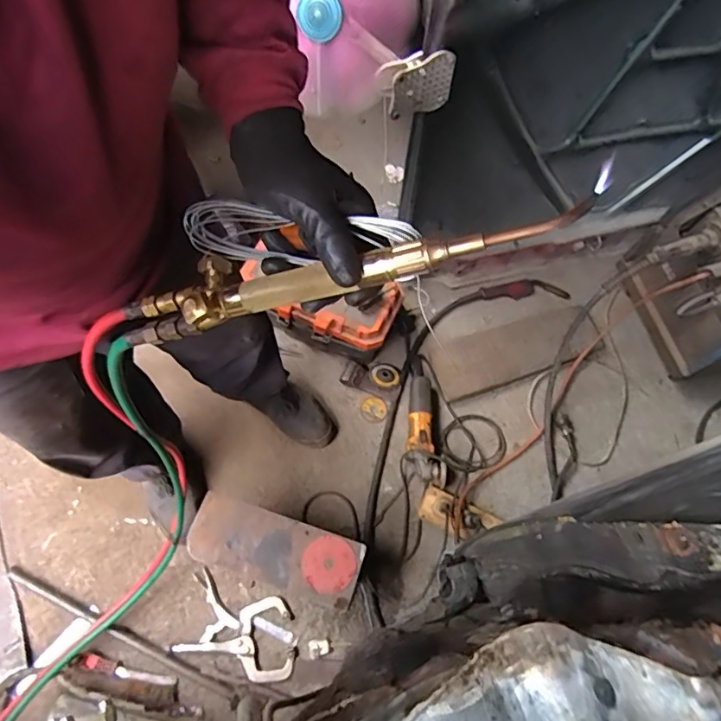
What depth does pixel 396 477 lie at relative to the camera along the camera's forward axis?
1.32 meters

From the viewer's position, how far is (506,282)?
158.6 cm

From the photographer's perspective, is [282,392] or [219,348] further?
[282,392]

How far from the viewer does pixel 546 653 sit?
1.118 ft

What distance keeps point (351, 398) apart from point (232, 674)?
26.91 inches

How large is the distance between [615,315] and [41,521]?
64.43 inches

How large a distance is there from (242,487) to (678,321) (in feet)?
3.92

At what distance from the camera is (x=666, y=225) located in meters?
1.35

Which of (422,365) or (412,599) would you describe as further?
(422,365)

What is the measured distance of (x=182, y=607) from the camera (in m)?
1.18

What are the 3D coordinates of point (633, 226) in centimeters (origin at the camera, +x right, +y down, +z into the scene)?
(80.1, -39.2, 154.0)

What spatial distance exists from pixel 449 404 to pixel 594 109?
2.551 feet

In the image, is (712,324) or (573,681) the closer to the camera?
(573,681)

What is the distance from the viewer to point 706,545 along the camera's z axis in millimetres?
326

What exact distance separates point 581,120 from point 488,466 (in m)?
0.86

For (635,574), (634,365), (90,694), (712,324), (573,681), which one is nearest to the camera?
(573,681)

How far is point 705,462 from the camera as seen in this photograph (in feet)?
1.36

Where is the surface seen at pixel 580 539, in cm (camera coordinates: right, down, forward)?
(18.8, 15.3, 44.8)

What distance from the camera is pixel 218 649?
114.4 centimetres

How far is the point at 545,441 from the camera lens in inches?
54.67

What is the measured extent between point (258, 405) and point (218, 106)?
0.93 m

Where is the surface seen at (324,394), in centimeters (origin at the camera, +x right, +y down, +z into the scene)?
(-9.6, 9.1, 139.9)

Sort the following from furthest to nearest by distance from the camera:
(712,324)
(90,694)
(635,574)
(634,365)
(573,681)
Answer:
1. (634,365)
2. (712,324)
3. (90,694)
4. (635,574)
5. (573,681)
